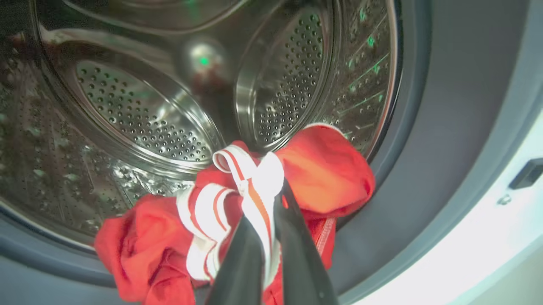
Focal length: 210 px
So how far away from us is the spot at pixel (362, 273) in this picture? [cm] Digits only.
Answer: 18.1
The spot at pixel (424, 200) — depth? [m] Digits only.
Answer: 0.169
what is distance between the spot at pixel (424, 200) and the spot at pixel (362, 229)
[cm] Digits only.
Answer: 6.1
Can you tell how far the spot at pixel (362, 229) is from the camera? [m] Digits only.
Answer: 0.203
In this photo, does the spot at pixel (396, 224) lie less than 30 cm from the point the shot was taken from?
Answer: Yes.
